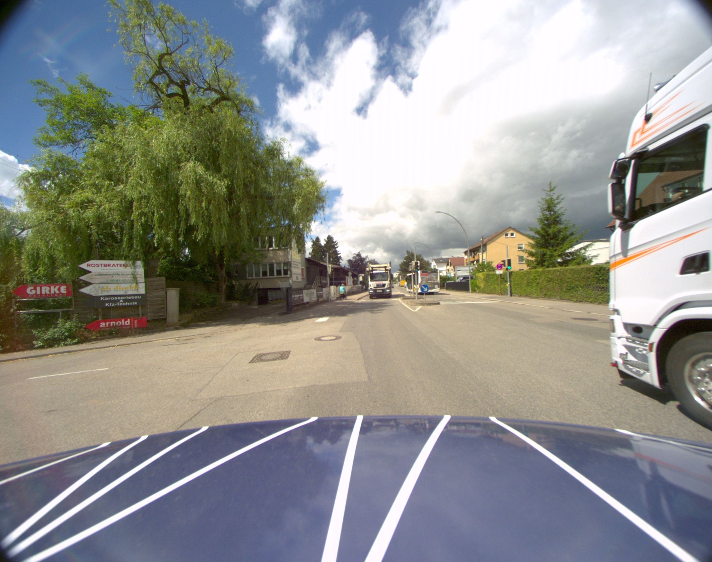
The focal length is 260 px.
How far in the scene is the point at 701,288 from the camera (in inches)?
94.3

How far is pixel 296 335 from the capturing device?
29.7 ft

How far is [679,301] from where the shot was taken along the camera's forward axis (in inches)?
102

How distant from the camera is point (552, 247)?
21.3 meters

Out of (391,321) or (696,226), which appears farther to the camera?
(391,321)

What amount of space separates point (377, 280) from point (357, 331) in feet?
62.1

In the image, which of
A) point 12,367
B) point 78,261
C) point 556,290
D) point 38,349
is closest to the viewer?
point 12,367

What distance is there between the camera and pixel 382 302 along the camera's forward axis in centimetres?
2212

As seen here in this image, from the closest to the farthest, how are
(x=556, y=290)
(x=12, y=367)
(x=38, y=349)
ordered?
(x=12, y=367) → (x=38, y=349) → (x=556, y=290)

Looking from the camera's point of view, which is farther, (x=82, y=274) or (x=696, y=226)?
(x=82, y=274)

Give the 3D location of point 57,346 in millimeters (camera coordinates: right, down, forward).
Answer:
(-10737, 2398, 9467)

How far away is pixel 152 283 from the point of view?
11.3 m

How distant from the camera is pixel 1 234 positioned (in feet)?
30.3

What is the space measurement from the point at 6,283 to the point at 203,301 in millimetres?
8447

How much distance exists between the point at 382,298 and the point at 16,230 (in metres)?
24.2

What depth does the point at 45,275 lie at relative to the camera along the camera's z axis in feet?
37.4

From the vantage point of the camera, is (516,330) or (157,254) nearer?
(516,330)

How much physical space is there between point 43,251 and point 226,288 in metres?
17.9

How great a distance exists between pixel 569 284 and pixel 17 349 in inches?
970

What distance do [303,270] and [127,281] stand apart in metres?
22.8

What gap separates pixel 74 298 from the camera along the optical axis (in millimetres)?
10202

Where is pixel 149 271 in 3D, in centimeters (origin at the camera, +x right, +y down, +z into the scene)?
(-969, -41, 1235)

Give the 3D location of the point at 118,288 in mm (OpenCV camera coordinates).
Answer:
(-9514, 302, 10570)
